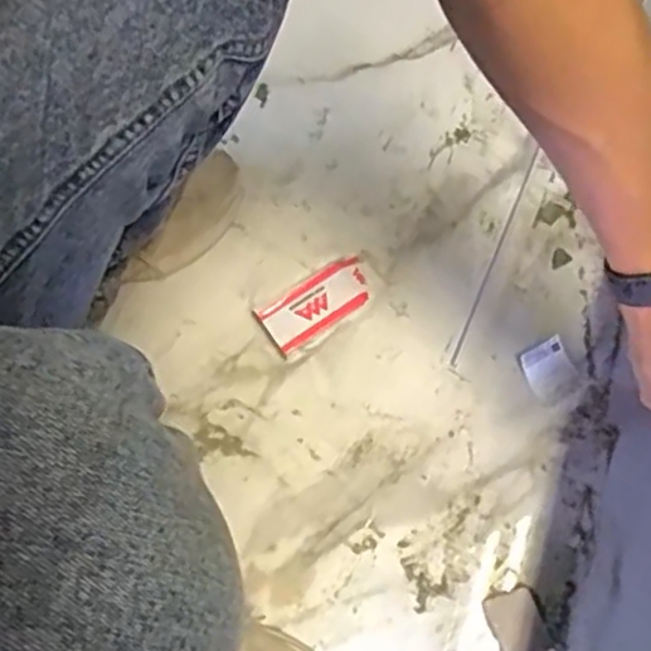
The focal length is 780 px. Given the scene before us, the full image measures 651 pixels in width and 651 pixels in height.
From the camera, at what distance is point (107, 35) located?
0.293 m

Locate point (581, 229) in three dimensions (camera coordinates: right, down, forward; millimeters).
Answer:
(230, -86, 693)

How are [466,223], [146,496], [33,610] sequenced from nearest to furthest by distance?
[33,610] < [146,496] < [466,223]

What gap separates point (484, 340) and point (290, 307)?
0.166 meters

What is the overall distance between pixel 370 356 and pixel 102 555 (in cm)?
49.5

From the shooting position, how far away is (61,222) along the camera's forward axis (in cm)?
35.9

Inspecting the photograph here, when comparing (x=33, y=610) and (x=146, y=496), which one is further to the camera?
(x=146, y=496)

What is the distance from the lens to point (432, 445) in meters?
0.629

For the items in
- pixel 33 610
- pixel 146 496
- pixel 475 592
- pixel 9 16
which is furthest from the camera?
pixel 475 592

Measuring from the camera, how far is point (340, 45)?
0.707 meters

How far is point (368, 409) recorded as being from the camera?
64.0 centimetres

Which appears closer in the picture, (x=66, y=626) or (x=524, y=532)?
(x=66, y=626)

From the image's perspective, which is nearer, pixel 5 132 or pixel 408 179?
pixel 5 132

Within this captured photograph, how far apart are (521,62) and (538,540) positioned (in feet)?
1.313

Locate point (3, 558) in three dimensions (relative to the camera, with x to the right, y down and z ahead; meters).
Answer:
(-0.063, 0.046, 0.155)

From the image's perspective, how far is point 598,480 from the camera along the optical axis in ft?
2.015

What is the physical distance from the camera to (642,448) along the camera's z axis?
618mm

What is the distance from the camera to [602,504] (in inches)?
24.00

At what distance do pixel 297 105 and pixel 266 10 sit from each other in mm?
434

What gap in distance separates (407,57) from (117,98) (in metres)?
0.496

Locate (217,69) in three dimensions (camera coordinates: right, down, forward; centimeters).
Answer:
(-4.4, -10.5, 32.0)

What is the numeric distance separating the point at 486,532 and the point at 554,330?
0.582 ft

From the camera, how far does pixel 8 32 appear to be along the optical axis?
296mm
